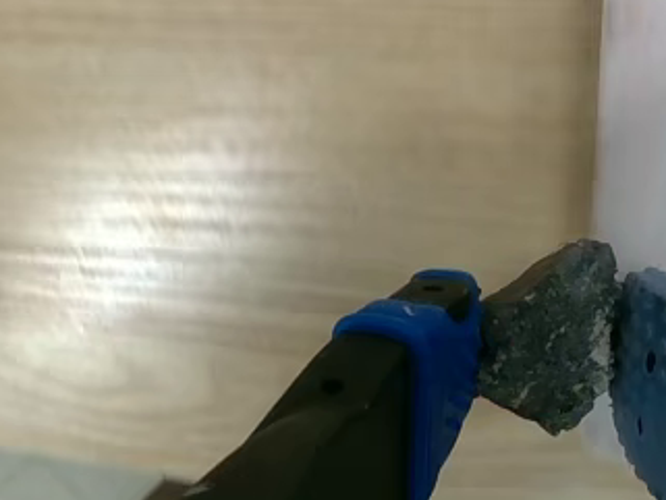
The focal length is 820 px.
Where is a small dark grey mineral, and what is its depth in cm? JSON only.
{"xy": [546, 339], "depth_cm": 14.1}
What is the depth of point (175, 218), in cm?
15.0
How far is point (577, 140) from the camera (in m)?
0.126
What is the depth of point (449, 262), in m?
0.141
